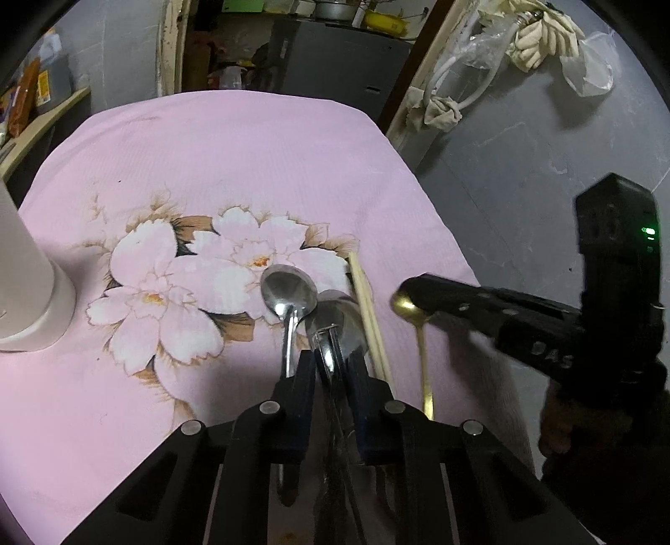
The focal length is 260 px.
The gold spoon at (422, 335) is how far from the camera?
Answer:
0.163m
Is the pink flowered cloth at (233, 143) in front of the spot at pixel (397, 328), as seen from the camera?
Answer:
no
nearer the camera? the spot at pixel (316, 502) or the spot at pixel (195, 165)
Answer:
the spot at pixel (316, 502)
